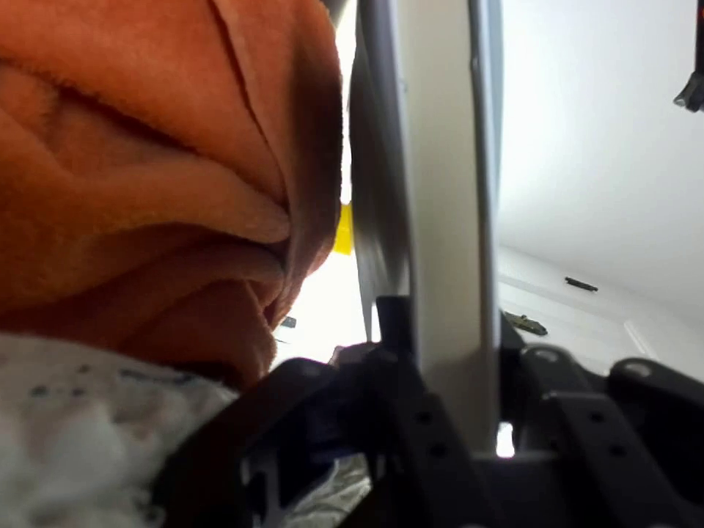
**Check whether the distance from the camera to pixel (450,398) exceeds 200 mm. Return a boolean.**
False

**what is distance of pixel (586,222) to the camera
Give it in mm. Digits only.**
1984

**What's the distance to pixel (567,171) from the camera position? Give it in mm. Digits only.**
1854

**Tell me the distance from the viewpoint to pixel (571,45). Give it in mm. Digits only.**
1559

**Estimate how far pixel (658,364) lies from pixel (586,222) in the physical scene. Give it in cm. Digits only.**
202.4

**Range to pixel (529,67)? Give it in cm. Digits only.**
161.9

